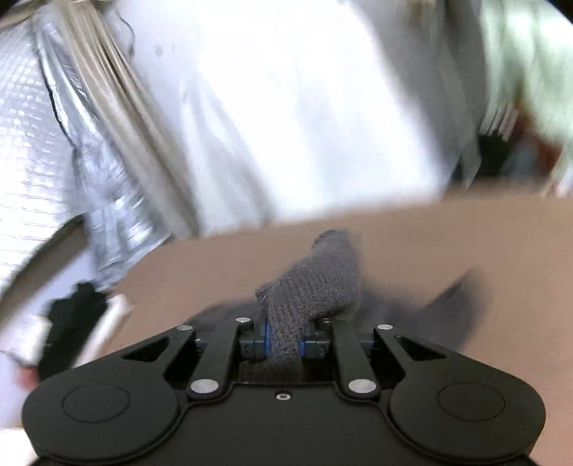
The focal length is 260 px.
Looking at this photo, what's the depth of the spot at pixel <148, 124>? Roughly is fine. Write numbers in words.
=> One hundred seventeen centimetres.
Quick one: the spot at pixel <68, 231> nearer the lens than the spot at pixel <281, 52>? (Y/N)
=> N.
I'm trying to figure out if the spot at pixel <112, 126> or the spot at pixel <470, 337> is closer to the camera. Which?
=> The spot at pixel <470, 337>.
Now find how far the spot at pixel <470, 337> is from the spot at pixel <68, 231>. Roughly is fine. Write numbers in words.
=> One hundred thirty-six centimetres.
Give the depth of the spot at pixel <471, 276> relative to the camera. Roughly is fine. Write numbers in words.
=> Twenty-seven centimetres.
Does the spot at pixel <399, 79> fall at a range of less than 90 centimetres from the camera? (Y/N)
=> Y.
